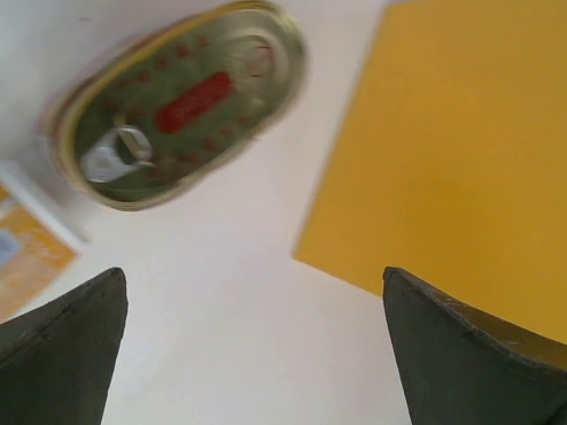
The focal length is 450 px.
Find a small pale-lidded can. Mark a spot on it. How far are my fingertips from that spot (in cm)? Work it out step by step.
Where the fingertips would meet: at (253, 281), depth ≈ 14.9 cm
Small pale-lidded can: at (181, 101), depth ≈ 23.0 cm
Forward = object depth - fingertip depth = 23.0 - 14.9 = 8.1 cm
Right of the fingertips ≈ -3.8 cm
Down from the fingertips ≈ -8.3 cm
Total distance = √(forward² + right² + down²) = √(8.1² + (-3.8)² + (-8.3)²) = 12.2 cm
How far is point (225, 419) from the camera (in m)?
0.40
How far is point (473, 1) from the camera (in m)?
0.33
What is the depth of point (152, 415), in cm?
35.6
